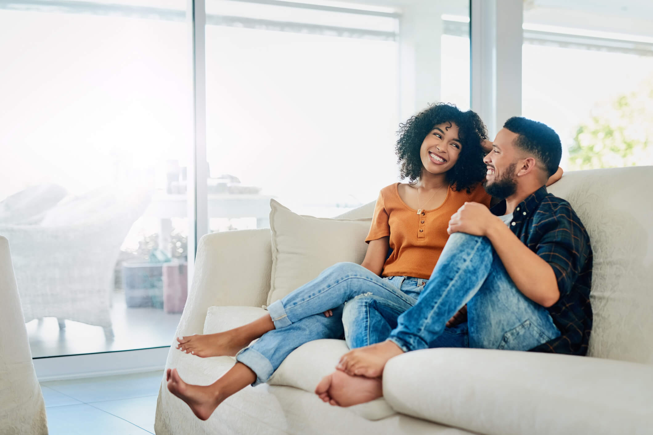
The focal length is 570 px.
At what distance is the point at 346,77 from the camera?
332cm

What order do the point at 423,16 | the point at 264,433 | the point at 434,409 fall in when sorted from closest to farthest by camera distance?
the point at 434,409 → the point at 264,433 → the point at 423,16

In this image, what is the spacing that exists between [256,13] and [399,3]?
0.89 meters

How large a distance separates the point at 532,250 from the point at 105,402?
185 centimetres

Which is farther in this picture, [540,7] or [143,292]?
[540,7]

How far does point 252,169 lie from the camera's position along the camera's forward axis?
3117mm

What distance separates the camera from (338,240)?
6.71ft

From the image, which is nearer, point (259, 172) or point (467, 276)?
point (467, 276)

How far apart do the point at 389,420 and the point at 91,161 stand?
2269 millimetres

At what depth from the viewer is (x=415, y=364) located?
113cm

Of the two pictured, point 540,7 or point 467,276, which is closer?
point 467,276

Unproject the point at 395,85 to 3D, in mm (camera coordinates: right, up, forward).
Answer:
(418, 796, 3445)

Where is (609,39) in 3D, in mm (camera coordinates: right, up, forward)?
(1848, 1161, 3730)

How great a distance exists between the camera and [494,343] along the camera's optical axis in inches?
50.6

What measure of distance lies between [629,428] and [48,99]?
2.84 metres

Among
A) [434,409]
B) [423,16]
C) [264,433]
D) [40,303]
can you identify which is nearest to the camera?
[434,409]

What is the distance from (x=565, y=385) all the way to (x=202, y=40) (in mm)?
2611

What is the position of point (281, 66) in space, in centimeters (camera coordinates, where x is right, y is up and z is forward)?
(-25, 84, 317)

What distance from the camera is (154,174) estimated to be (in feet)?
9.87

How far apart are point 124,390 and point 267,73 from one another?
1.77 m

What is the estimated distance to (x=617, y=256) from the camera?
134 cm

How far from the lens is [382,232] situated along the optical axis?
198cm

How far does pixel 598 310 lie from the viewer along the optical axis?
132 cm
